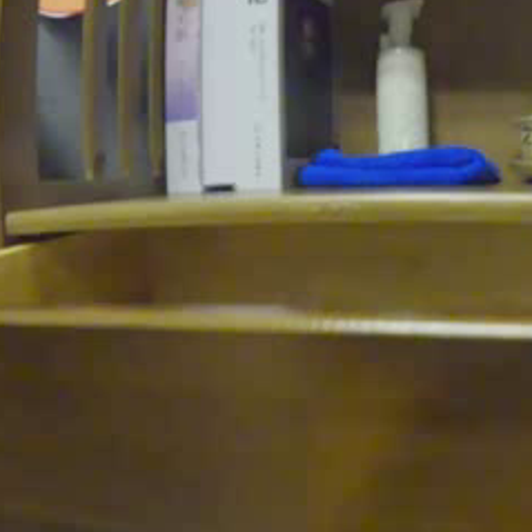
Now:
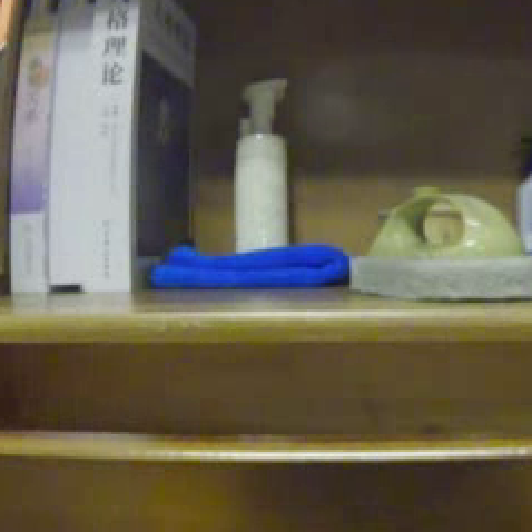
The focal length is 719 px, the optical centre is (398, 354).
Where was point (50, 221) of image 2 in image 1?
[203, 128]
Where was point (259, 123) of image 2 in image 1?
[398, 38]
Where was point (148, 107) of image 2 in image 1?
[292, 25]
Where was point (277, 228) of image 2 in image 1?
[418, 133]
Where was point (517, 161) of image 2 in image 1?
out of view
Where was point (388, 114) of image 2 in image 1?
[525, 33]
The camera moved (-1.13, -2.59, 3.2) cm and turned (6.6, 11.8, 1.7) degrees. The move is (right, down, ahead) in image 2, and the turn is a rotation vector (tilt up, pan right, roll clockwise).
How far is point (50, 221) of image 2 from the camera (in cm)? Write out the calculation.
In image 1: (203, 128)
Lens distortion: too large to triangulate
Estimated depth ≈ 46.6 cm
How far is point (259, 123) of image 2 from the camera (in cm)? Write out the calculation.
In image 1: (398, 38)
Lens distortion: too large to triangulate
Estimated depth ≈ 58.2 cm
